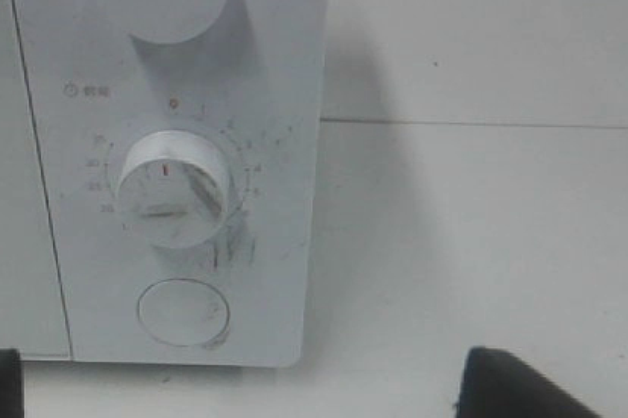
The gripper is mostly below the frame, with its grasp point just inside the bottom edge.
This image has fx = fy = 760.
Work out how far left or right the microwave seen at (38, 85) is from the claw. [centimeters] 6.2 centimeters to the left
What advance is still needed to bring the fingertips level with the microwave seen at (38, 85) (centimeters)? 14.0 centimeters
